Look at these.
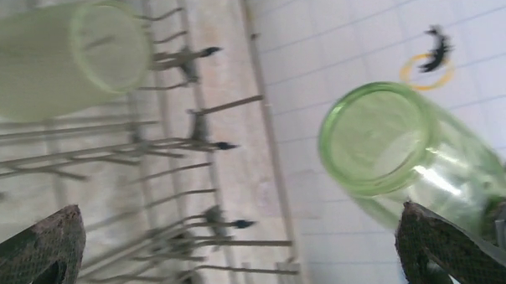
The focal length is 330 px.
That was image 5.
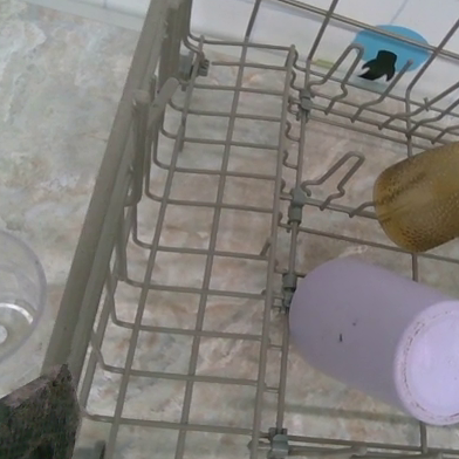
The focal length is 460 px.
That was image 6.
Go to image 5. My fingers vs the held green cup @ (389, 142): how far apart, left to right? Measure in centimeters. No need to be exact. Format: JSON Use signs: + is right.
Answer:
{"right_cm": 8}
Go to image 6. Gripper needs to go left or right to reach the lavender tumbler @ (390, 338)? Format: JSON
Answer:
{"result": "right"}
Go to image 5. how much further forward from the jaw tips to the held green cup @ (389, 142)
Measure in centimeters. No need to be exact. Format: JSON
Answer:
{"result_cm": 7}
